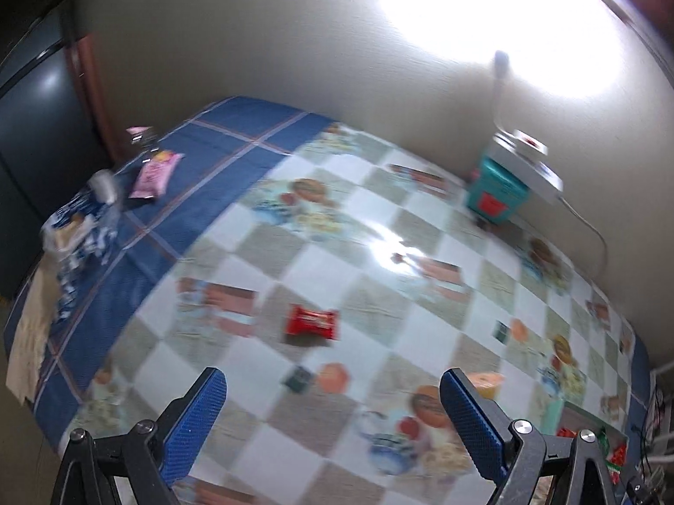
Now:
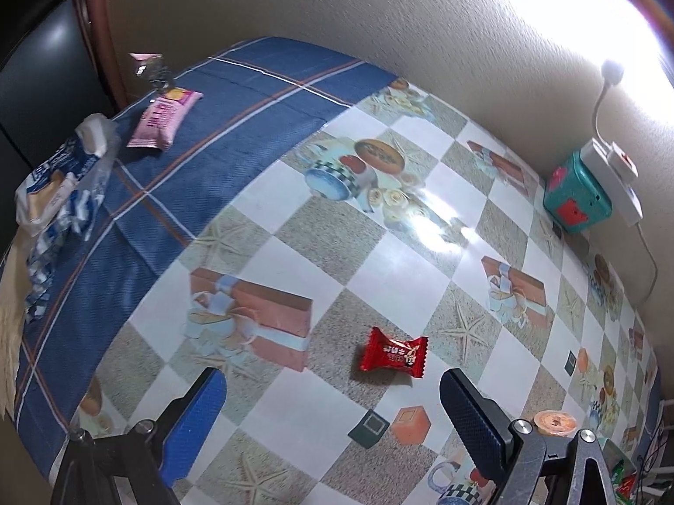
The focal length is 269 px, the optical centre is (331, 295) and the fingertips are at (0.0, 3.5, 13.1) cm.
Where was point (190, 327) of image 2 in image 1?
[177, 314]
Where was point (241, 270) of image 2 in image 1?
[210, 276]
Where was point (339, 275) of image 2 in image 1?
[273, 275]
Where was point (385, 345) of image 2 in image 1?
[302, 315]
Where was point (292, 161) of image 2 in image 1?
[244, 202]
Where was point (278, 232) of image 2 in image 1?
[234, 251]
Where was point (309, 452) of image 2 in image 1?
[256, 398]
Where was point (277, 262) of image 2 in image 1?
[233, 270]
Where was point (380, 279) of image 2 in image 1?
[303, 275]
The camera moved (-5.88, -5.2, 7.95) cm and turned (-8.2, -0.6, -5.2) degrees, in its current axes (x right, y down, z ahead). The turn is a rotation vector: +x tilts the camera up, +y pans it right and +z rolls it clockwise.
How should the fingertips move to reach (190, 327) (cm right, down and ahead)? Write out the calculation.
Same point in image 1: (177, 314)
Lens distortion: large, but it mostly cancels out here
Corrected for the turn = (177, 314) rotated by (8.2, 0.6, 5.2) degrees = (181, 262)
Shift in y = 262 - 327 = -65 px
Pixels from centre = 262 - 295 = -33 px
Depth = (focal length * move down - pixels from centre * move ahead) / shift = (269 * (-5.2) - (-33) * 7.95) / (-65) = (-1398.8 - (-262.35)) / (-65) = -1136.45 / (-65) = 17.5 cm
Right of the camera: about -10.2 cm
Down from the camera: about 2.3 cm
From the fingertips = (right, down, depth) - fingertips = (-10.2, 2.3, 17.5) - (0.0, 3.5, 13.1) = (-10.2, -1.2, 4.4) cm
If I closed now, would that point be between the fingertips? no
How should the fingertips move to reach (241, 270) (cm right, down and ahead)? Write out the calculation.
Same point in image 1: (210, 276)
Lens distortion: small
Corrected for the turn = (210, 276) rotated by (8.2, 0.6, 5.2) degrees = (215, 226)
Shift in y = 226 - 270 = -44 px
Pixels from centre = 226 - 295 = -69 px
Depth = (focal length * move down - pixels from centre * move ahead) / shift = (269 * (-5.2) - (-69) * 7.95) / (-44) = (-1398.8 - (-548.55)) / (-44) = -850.25 / (-44) = 19.3 cm
Right of the camera: about -6.7 cm
Down from the camera: about -1.9 cm
From the fingertips = (right, down, depth) - fingertips = (-6.7, -1.9, 19.3) - (0.0, 3.5, 13.1) = (-6.7, -5.4, 6.2) cm
If I closed now, would that point be between the fingertips? no
